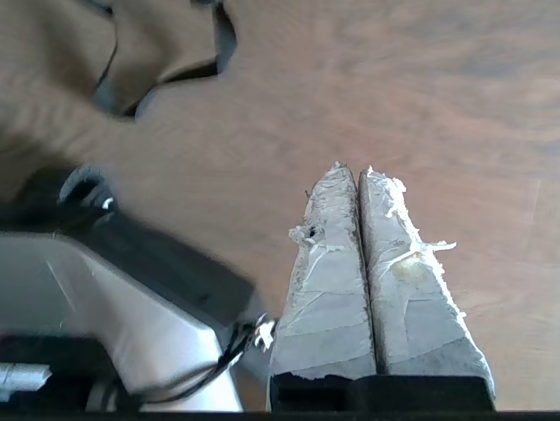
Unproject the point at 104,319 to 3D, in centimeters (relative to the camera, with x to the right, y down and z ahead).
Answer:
(-15.5, 9.7, 37.9)

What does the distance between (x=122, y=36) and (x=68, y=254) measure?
1.045 ft

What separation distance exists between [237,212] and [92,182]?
7.57 inches

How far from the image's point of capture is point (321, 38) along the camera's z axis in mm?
505

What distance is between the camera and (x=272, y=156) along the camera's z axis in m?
0.562

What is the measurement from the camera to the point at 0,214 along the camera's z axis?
0.366 metres

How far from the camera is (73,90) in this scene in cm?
57.0

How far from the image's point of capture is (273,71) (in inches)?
20.71

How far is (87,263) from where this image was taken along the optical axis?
35.4 centimetres

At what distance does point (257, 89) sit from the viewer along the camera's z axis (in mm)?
536

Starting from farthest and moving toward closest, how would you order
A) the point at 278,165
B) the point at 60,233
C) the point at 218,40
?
the point at 278,165 > the point at 218,40 > the point at 60,233

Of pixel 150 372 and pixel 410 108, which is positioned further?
pixel 410 108

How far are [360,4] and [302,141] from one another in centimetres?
18.4

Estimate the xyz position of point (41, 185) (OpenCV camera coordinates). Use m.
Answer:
(-0.277, -0.029, 0.503)

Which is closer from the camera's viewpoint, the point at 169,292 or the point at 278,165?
the point at 169,292

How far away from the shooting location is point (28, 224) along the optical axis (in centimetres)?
35.4

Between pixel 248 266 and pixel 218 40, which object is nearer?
pixel 218 40

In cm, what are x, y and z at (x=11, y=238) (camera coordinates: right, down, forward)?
(-21.7, 2.3, 35.2)

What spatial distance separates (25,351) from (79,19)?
39.7 cm

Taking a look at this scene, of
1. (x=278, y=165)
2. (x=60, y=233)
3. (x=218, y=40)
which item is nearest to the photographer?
(x=60, y=233)

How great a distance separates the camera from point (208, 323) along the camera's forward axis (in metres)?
0.390

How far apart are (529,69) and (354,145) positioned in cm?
24.0

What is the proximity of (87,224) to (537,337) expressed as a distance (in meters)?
0.653
